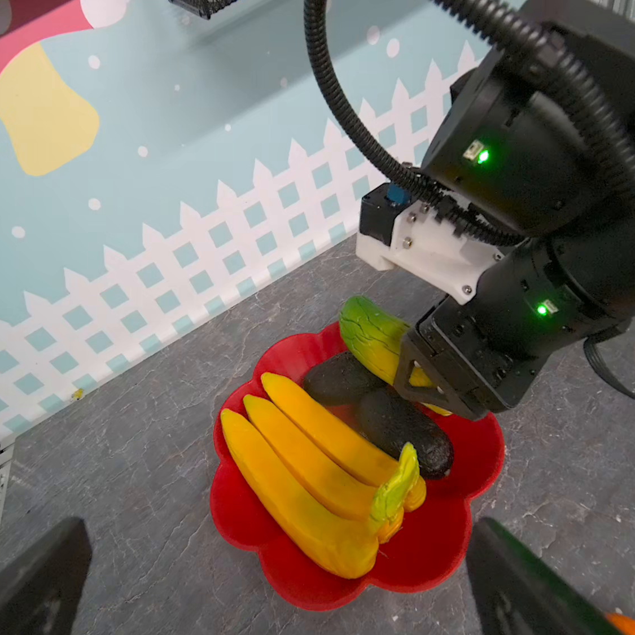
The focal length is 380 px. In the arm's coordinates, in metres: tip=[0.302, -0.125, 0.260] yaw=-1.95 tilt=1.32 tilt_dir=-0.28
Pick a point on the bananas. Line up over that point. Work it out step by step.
Bananas: pixel (301, 467)
Where the gripper would land: below the image
Offset right in the image: about -0.047 m
Offset up in the image: about 0.136 m
Image right, in the arm's axes = (cos(yaw), sin(yaw)) = (cos(-1.95), sin(-1.95)) = (-0.370, -0.929)
Image up, in the arm's axes = (-sin(yaw), cos(yaw)) = (0.929, -0.370)
Move = offset right * image right + offset up * image up = -0.047 * (-0.370, -0.929) + 0.136 * (0.929, -0.370) = (0.144, -0.007) m
Goal = tip + move = (0.302, -0.125) + (0.144, -0.007) = (0.446, -0.132) m
Length of the move = sqrt(0.144^2 + (-0.007)^2) = 0.144 m
Lined up before moving (within 0.02 m)? 0.144 >= 0.02, so no
